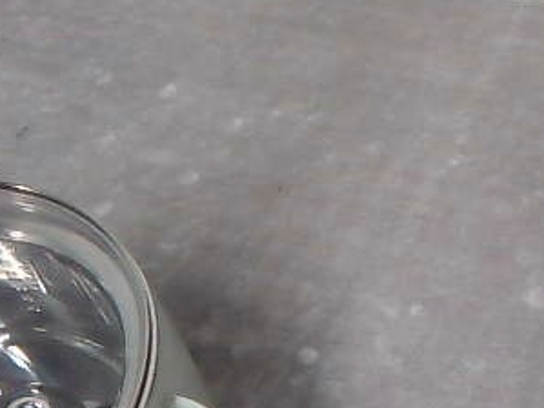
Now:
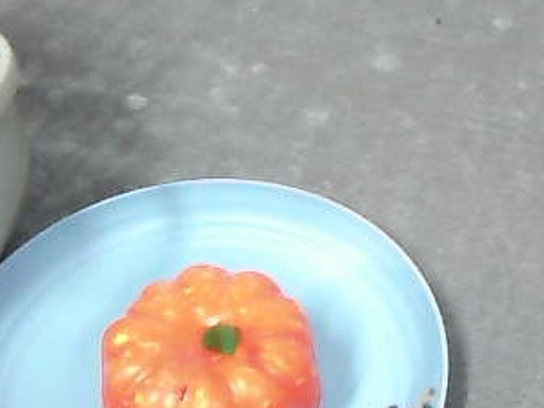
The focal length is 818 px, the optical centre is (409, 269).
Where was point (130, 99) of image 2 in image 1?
[302, 353]
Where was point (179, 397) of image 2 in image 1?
out of view
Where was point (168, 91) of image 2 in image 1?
[336, 342]
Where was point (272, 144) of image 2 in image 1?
[434, 401]
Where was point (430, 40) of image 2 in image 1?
out of view
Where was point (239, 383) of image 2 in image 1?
out of view
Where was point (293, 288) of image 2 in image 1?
out of view
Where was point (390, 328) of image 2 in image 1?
out of view
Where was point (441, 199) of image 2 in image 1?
out of view
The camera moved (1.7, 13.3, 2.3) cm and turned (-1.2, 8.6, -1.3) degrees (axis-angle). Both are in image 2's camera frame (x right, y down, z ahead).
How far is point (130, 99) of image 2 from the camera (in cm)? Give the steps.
In image 1: (302, 353)
Lens distortion: small
With the camera's turn undone = (302, 353) rotated by (1.2, -8.6, 1.3) degrees = (172, 334)
Disparity in y = 334 - 99 = 235 px
Pixels from centre = 334 - 269 = 65 px
Depth = (focal length × move down - pixels from centre × move ahead) / disparity = (818 × 13.3 - 65 × 2.3) / 235 = (10879.4 - 149.5) / 235 = 10729.9 / 235 = 45.7 cm
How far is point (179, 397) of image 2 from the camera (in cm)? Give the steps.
In image 1: out of view, so can't triangulate
Estimated depth ≈ 27.9 cm
